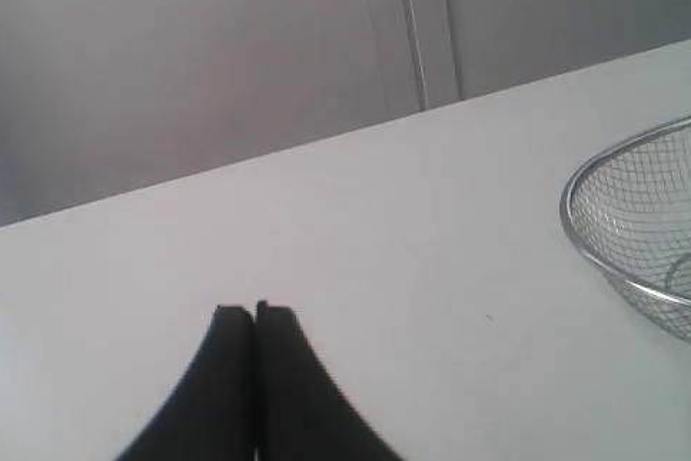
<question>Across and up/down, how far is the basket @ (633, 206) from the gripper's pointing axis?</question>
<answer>It's 238 mm to the right and 104 mm down.</answer>
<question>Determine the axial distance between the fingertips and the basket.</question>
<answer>Still 303 mm.</answer>
